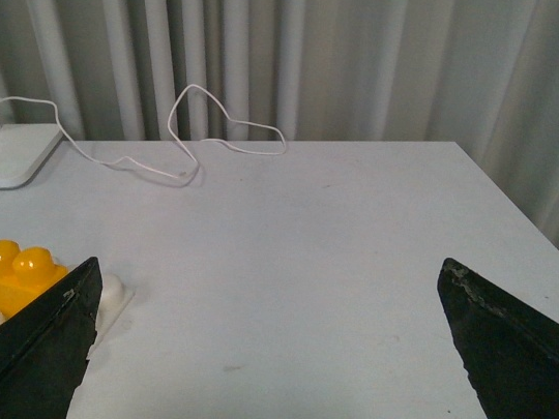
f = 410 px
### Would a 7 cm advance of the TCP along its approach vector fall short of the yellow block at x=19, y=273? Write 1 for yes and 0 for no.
1

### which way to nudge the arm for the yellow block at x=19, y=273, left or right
Left

